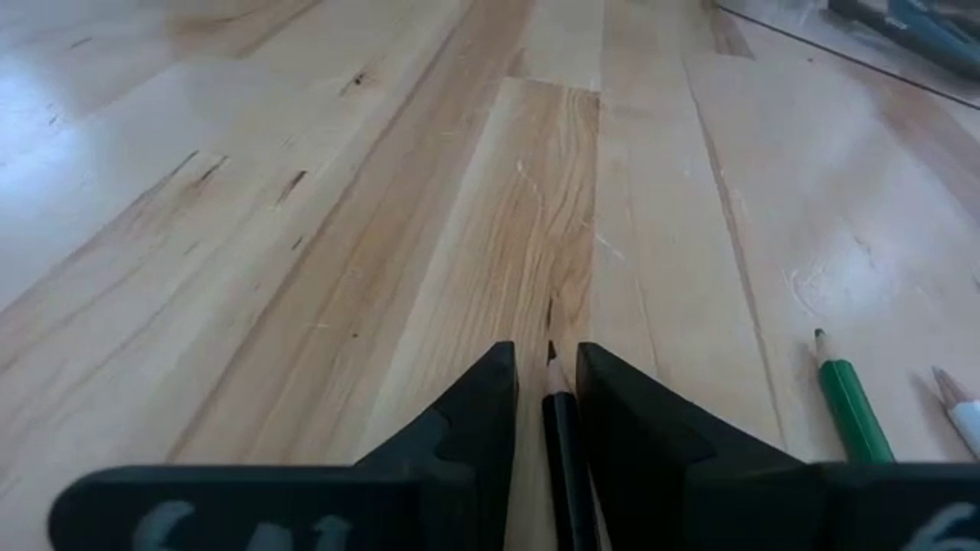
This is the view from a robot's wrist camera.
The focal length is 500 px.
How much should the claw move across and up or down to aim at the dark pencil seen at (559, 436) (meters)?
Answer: Right: 0.003 metres, down: 0.009 metres.
